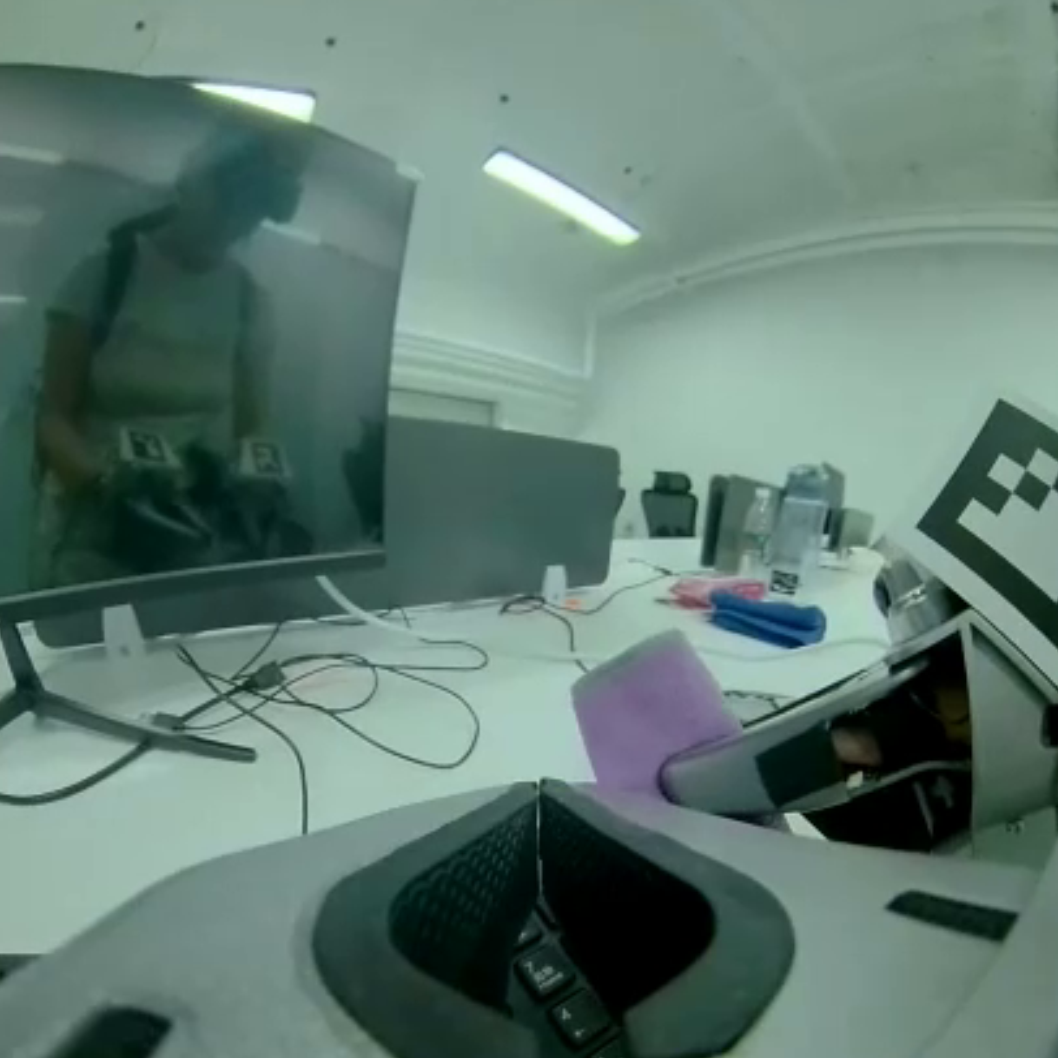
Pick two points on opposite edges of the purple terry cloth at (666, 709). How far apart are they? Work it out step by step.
Physical size ~ 6.5 cm
Edge pixels: (590, 754), (716, 680)
Size in pixels = sqrt((716 - 590)**2 + (754 - 680)**2) = 146 px
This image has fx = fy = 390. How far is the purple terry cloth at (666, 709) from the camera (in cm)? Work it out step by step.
Depth = focal length * physical size / size in pixels = 390 * 6.5 / 146 = 17.4 cm
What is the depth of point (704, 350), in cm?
273.5
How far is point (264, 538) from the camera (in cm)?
25.6
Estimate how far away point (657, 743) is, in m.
0.159
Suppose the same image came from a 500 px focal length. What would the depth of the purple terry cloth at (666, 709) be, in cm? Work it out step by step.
Depth = focal length * physical size / size in pixels = 500 * 6.5 / 146 = 22.3 cm
